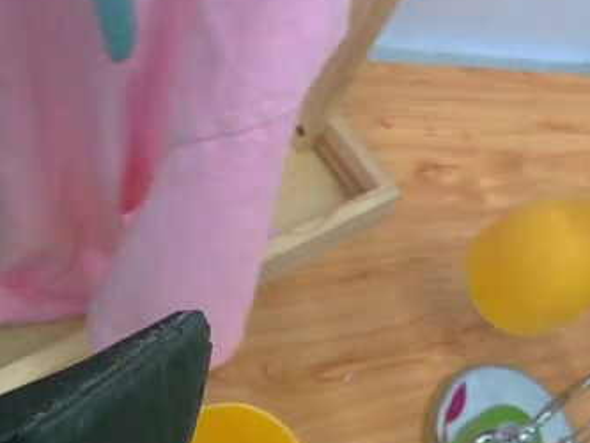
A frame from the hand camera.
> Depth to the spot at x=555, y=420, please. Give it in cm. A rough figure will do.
57 cm
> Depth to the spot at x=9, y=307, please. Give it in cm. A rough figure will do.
50 cm
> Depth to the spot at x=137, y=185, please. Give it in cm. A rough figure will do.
35 cm
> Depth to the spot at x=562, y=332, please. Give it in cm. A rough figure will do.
67 cm
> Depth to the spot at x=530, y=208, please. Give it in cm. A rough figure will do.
40 cm
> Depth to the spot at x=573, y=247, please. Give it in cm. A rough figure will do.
37 cm
